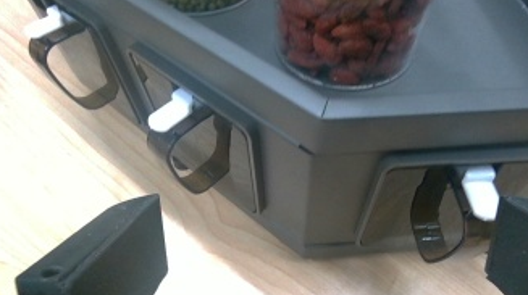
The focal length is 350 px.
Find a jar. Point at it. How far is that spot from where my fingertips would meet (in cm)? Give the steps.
Where the fingertips would meet: pixel (322, 204), depth ≈ 11.2 cm
Jar: pixel (349, 29), depth ≈ 12.7 cm
Ahead = object depth − fingertip depth = 12.7 − 11.2 = 1.5 cm
Right of the fingertips ≈ 1.1 cm
Down from the fingertips ≈ -6.2 cm
Straight-line distance = √(ahead² + right² + down²) = √(1.5² + 1.1² + (-6.2)²) = 6.5 cm
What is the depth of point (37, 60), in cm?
20.4
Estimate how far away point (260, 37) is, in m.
0.167
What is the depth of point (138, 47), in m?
0.169
